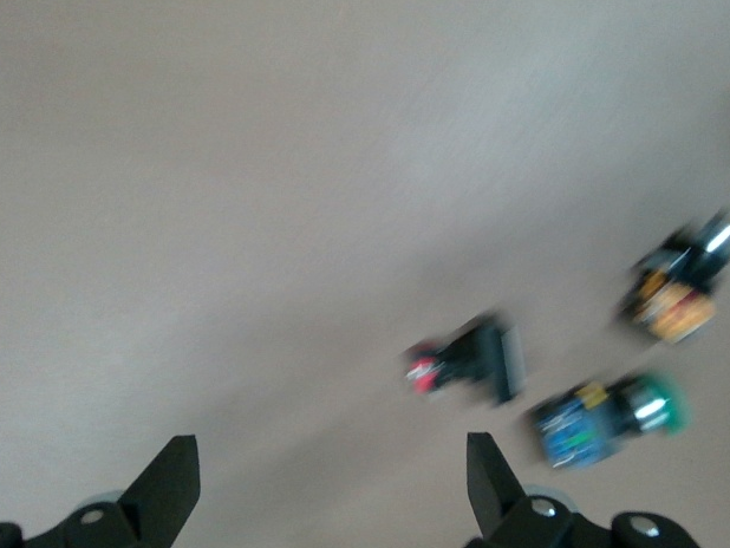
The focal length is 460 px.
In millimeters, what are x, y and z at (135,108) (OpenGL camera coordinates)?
(-147, 106, -290)

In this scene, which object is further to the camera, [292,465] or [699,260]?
[292,465]

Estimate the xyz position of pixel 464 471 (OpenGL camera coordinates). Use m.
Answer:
(0.066, -0.131, -0.302)

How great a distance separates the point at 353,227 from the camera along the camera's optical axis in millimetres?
293

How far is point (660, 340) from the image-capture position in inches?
11.54

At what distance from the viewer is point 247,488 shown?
1.003 feet

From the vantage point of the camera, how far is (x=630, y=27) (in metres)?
0.282

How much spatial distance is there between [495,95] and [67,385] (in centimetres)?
33.8

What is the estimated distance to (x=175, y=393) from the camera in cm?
30.2

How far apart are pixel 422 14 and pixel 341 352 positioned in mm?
220

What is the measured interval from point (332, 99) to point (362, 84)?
0.068 feet

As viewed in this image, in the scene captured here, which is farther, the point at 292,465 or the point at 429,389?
the point at 292,465

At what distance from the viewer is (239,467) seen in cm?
30.5

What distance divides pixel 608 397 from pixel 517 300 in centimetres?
8.2

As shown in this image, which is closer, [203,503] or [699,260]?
[699,260]

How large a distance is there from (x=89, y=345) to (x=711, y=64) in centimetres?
43.7

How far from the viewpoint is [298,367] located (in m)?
0.300

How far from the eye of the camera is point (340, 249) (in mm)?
294

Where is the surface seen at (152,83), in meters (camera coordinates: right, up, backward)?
(-0.135, 0.122, -0.289)

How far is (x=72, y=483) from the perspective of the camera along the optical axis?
30.7cm

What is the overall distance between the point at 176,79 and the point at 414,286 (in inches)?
7.91
